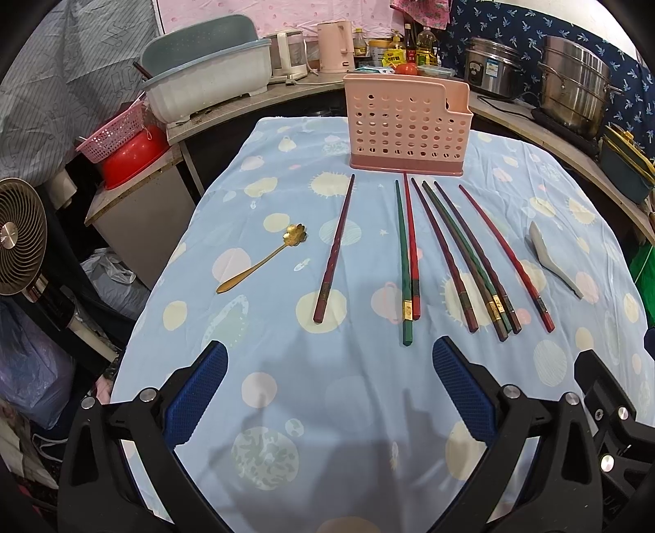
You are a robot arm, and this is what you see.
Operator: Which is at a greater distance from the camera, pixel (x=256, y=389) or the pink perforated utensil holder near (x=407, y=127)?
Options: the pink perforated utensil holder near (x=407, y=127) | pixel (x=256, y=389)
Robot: the pink perforated utensil holder near (x=407, y=127)
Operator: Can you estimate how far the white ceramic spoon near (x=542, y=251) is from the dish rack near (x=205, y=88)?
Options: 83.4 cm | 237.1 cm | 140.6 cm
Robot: 83.4 cm
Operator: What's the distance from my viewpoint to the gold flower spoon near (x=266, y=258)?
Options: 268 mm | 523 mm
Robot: 268 mm
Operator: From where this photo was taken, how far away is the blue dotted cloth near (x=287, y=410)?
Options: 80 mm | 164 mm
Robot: 164 mm
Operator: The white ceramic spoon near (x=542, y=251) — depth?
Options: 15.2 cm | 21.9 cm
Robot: 21.9 cm
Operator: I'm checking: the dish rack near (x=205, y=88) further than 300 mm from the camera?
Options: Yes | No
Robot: Yes
